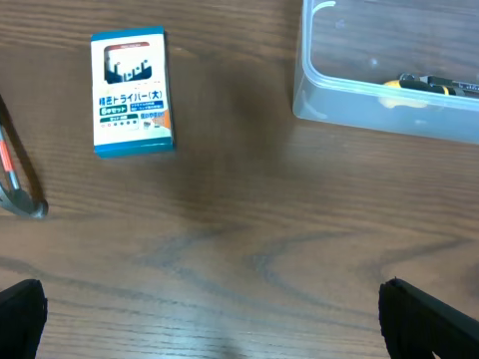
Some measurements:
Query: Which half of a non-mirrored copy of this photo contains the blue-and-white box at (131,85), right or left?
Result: Left.
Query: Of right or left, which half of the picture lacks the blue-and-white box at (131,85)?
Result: Right.
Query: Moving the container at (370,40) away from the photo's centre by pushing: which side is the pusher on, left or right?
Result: Left.
